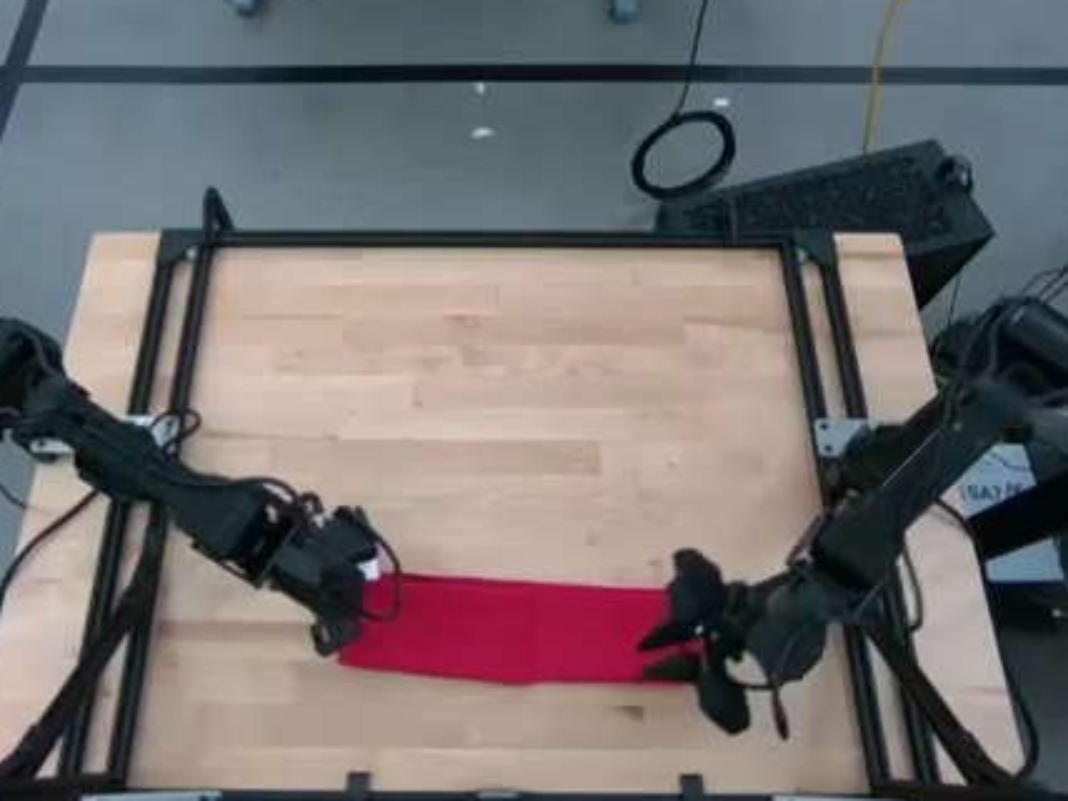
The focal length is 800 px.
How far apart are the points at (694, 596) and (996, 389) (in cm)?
31.7
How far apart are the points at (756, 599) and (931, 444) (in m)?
0.217
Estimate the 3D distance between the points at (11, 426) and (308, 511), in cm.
32.6
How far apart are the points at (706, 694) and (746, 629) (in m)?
0.075
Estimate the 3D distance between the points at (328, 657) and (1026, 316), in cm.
73.2
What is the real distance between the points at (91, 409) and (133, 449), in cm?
4.9
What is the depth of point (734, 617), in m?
0.764
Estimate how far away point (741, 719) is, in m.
0.738
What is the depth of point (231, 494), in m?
0.723
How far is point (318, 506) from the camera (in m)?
0.910
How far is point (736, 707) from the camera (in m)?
0.736
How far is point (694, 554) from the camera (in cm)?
86.0
